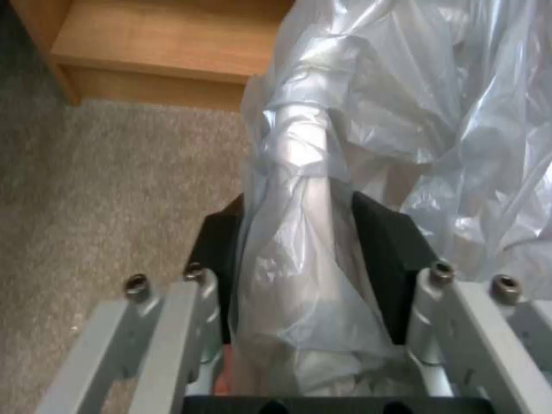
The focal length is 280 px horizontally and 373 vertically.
pixel (223, 60) z-depth = 37.4 cm
pixel (95, 112) z-depth = 40.0 cm
pixel (16, 60) z-depth = 40.9 cm
